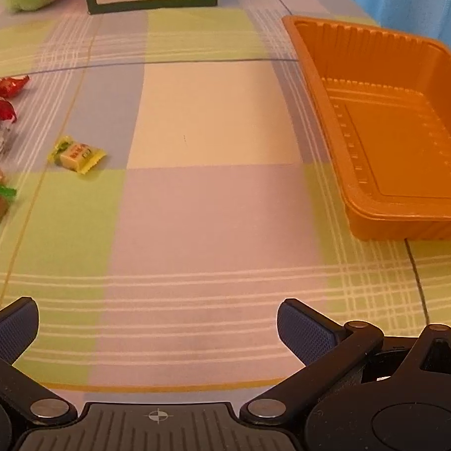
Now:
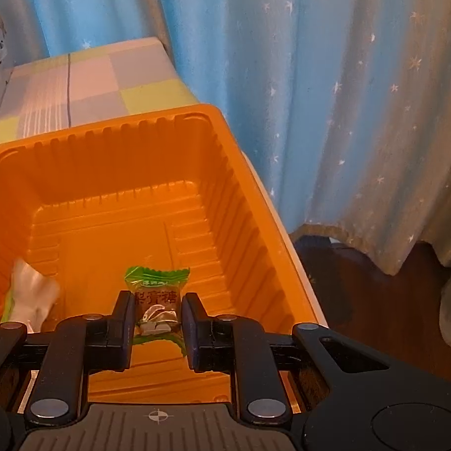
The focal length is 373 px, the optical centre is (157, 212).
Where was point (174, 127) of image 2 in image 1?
[419, 48]
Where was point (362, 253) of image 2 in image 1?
hidden
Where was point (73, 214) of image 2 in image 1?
[341, 88]
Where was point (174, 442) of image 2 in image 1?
on the gripper
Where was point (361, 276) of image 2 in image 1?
hidden
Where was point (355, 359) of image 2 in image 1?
on the gripper
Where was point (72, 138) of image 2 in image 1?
[353, 29]
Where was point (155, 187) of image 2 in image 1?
[396, 88]
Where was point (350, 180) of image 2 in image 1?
out of view
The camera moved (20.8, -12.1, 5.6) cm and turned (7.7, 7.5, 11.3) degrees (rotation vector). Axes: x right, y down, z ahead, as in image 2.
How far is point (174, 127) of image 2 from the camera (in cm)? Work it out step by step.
In image 1: (419, 48)
Lens distortion: too large to triangulate
Depth by eye ≈ 33.2 cm
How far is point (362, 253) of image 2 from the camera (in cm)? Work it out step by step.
In image 1: hidden, so can't triangulate
Depth by eye ≈ 116.7 cm
